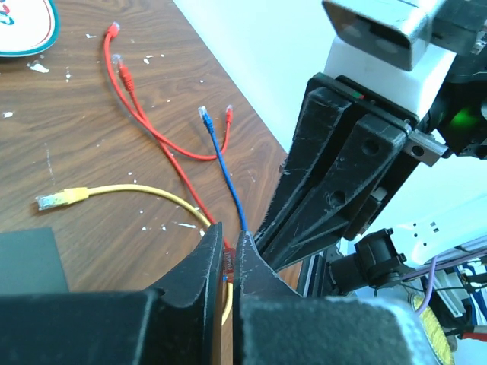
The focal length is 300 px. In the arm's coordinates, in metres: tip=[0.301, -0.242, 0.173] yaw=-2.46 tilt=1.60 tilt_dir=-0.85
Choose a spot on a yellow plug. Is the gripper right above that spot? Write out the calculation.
Yellow plug: at (66, 197)
Where the gripper would land: (87, 320)
Offset right in the picture ≈ -0.057 m
Offset up in the picture ≈ 0.085 m
Picture right, in the arm's axes = (cos(yaw), sin(yaw)) = (cos(-2.46), sin(-2.46)) = (-0.777, -0.630)
Picture up, in the arm's axes = (-sin(yaw), cos(yaw)) = (0.630, -0.777)
Move = offset right · picture right + offset up · picture up = -0.057 · (-0.777, -0.630) + 0.085 · (0.630, -0.777) = (0.098, -0.030) m
Goal = tip + move = (0.301, -0.242) + (0.098, -0.030) = (0.399, -0.272) m
Length of the move = √(0.098² + (-0.030)²) = 0.102 m
Lined up (within 0.02 m)? 0.102 ≥ 0.02, so no
